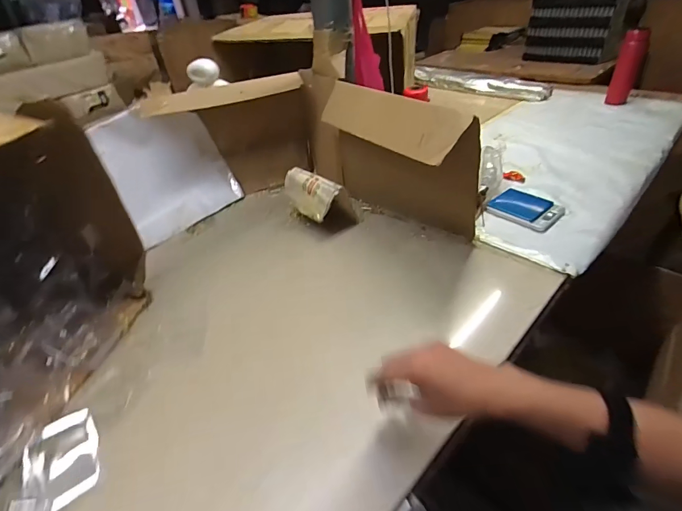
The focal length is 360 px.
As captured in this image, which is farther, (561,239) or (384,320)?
(561,239)

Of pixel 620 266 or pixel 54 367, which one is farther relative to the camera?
pixel 620 266

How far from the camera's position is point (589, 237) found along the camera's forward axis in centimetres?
70.3

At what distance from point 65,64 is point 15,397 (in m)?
1.910

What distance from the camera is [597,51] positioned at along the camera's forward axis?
1644mm

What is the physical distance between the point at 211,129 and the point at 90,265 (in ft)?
1.587

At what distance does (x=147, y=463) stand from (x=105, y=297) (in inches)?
12.77

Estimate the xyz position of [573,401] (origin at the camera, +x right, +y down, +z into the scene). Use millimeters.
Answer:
(213, 134, 326)

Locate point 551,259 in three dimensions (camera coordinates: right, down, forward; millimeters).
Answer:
(401, 8, 677)

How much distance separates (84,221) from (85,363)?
22.3 cm

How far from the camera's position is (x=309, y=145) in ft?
3.310

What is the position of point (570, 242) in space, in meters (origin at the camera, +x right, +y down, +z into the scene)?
(0.455, -0.026, 0.705)

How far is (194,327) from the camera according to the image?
1.913 ft

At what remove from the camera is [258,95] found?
2.737 feet

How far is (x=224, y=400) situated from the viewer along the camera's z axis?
50.1cm

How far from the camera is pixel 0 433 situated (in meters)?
0.438

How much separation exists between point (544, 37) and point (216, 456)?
2289 millimetres

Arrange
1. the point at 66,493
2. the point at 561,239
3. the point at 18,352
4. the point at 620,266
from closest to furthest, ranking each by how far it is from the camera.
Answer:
1. the point at 66,493
2. the point at 18,352
3. the point at 561,239
4. the point at 620,266

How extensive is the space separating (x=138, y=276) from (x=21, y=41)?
1.728 m

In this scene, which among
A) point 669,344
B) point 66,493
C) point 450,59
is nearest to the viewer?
point 66,493

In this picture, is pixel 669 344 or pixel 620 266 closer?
pixel 669 344

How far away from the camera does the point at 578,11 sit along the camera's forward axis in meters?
1.649

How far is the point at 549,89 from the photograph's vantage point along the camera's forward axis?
4.768ft
